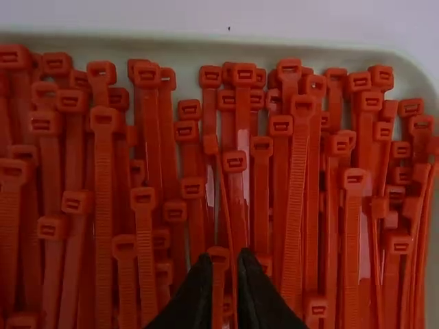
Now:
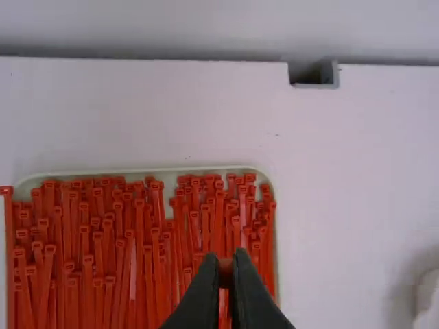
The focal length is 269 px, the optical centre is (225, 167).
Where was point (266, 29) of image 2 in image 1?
out of view
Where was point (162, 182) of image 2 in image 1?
[169, 71]
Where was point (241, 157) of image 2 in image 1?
[354, 36]
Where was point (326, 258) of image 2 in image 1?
out of view
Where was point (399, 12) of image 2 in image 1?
out of view
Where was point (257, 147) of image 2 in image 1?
[390, 18]
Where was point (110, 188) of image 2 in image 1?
[29, 78]
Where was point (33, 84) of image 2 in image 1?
out of view
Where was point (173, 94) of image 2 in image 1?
out of view
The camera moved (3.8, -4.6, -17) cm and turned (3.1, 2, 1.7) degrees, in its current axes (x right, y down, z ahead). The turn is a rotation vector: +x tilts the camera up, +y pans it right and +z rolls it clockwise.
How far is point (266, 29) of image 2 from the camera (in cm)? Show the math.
Same point in image 1: out of view, so can't triangulate
Depth ≈ 28.6 cm
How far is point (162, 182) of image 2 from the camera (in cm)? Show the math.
Same point in image 1: (169, 71)
Lens distortion: small
Corrected for the turn = (169, 71) rotated by (-3.1, -2, -1.7) degrees = (158, 88)
Shift in y = 88 - 182 = -94 px
Pixels from centre = 88 - 167 = -79 px
Depth = (focal length · move down - pixels from centre · move ahead) / shift = (269 · (-4.6) - (-79) · (-17)) / (-94) = (-1237.4 - 1343) / (-94) = -2580.4 / (-94) = 27.5 cm
